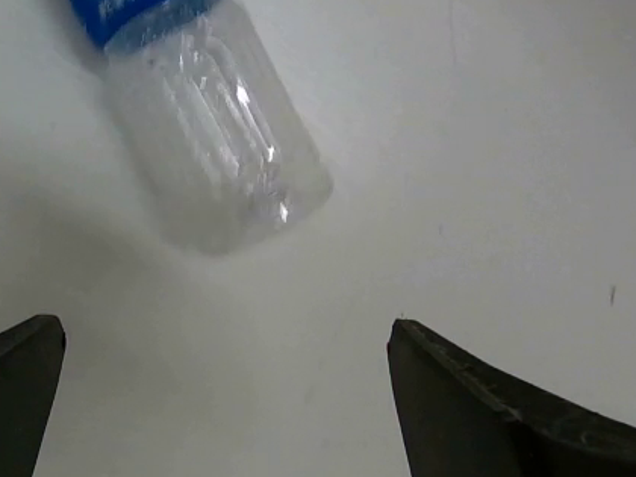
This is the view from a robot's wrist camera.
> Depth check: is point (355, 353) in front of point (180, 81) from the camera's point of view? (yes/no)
No
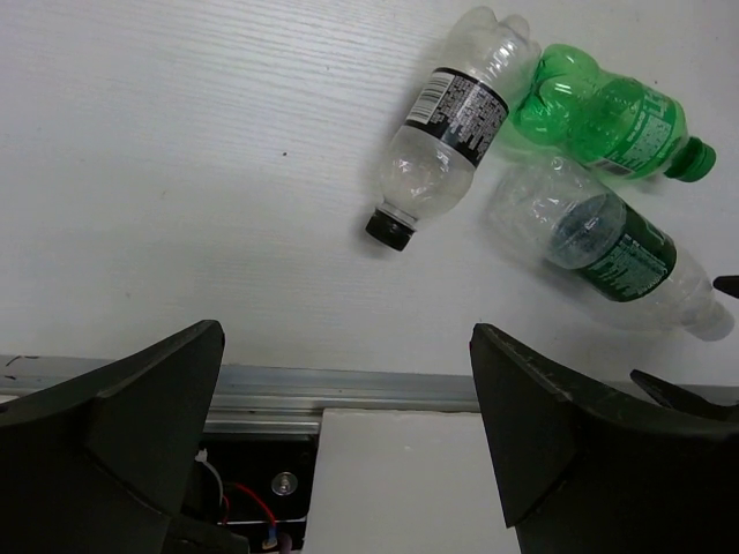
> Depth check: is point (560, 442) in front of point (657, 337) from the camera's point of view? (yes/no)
Yes
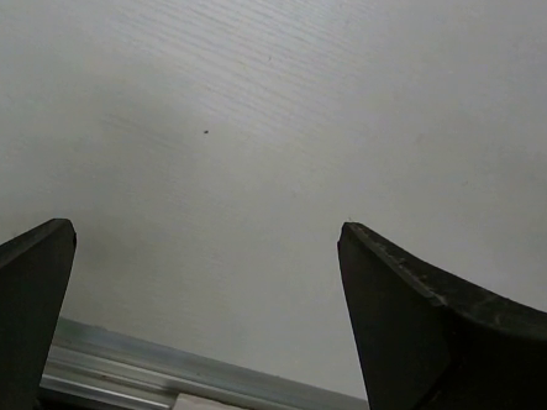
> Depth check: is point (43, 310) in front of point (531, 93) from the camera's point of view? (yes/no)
Yes
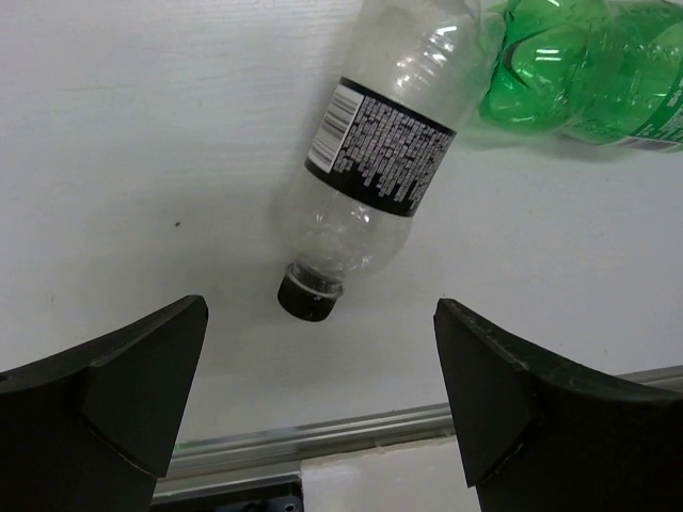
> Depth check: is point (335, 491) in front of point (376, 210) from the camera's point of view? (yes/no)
No
